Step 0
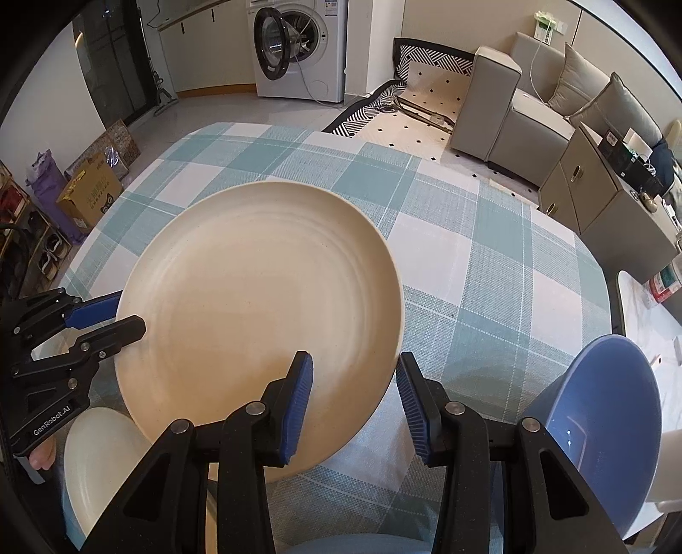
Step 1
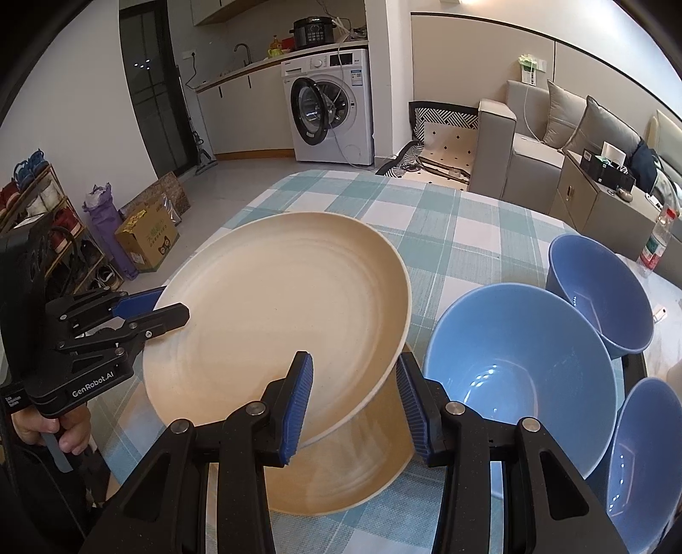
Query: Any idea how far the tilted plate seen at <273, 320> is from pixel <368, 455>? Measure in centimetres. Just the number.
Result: 13.0
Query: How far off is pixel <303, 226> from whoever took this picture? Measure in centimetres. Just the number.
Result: 20.8
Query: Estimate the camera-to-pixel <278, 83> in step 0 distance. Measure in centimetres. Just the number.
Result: 114.6
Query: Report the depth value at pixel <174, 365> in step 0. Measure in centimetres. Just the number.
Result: 14.0
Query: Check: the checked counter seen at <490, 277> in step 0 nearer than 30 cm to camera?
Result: Yep.
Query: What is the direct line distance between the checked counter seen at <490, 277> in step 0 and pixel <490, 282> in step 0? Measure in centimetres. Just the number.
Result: 0.5
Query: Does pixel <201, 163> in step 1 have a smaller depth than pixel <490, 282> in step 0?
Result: Nope.
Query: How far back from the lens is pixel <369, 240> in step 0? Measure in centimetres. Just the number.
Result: 16.2
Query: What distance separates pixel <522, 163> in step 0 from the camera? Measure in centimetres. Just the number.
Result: 85.6
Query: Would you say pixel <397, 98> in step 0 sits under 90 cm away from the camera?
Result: Nope.
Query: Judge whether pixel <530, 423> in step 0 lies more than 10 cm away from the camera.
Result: Nope.
